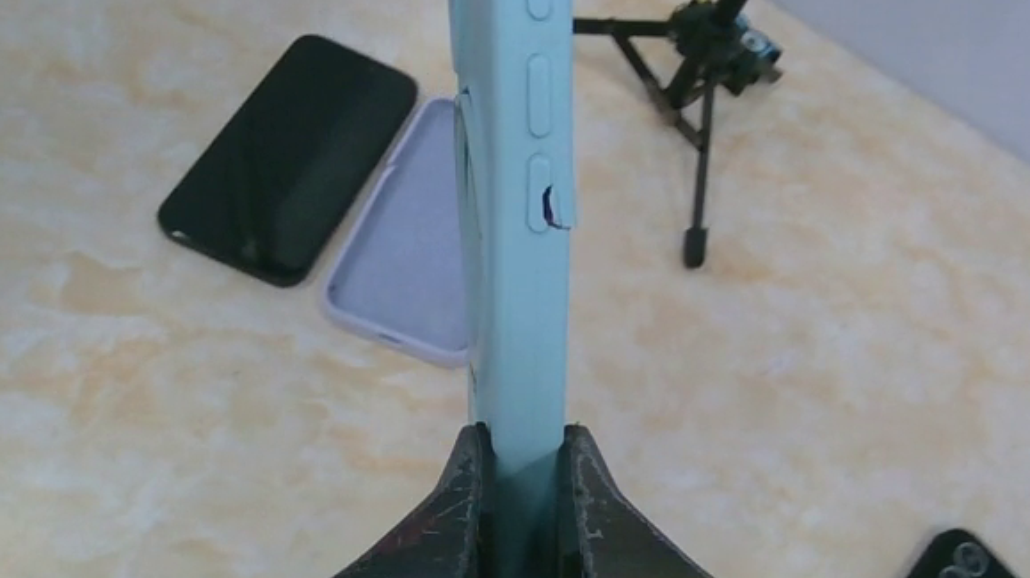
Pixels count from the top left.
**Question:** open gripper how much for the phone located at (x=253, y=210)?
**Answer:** It's about 7.3 cm across.

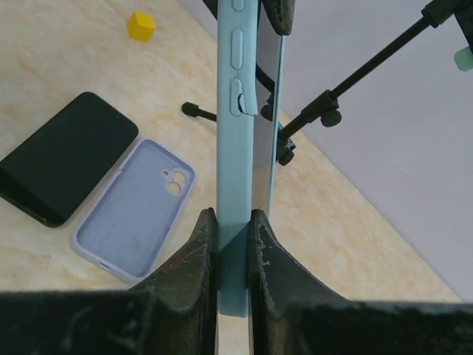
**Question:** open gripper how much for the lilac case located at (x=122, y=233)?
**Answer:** It's about 7.5 cm across.

